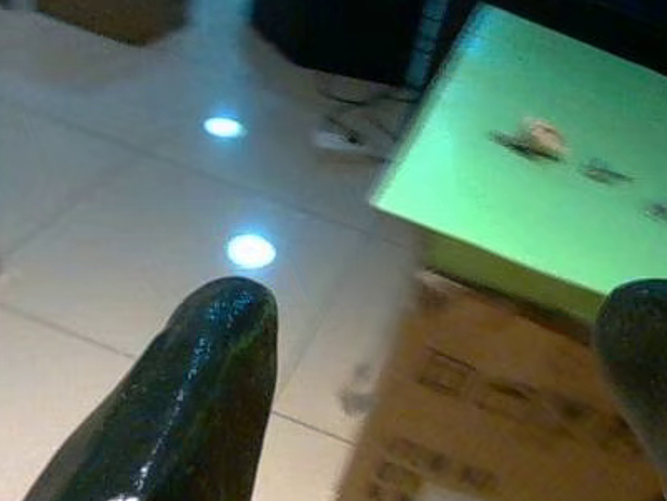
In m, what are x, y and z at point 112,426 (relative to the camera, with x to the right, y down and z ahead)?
(-0.021, 0.017, 0.066)

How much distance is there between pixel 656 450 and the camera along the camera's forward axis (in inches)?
3.35

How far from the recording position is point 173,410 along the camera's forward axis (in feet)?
0.222

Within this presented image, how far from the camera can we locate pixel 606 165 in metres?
0.651

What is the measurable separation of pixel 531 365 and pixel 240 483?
1.646ft

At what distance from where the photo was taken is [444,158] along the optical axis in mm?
584

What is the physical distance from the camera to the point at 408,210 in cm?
50.7

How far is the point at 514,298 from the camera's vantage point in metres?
0.516

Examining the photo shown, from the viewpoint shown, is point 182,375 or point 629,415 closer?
point 182,375

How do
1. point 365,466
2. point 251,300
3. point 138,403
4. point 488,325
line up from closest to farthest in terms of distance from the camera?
1. point 138,403
2. point 251,300
3. point 488,325
4. point 365,466

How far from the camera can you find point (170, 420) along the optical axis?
0.067 meters

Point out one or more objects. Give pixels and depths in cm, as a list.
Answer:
- green desk [612, 208]: 58.4 cm
- cardboard box [504, 461]: 63.6 cm

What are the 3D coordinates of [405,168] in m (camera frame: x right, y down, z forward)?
(0.059, -0.067, 0.555)

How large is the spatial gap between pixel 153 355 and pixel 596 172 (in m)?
0.627

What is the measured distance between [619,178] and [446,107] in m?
0.182

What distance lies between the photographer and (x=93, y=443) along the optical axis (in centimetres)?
6.5

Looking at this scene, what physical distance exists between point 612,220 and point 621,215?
0.017m
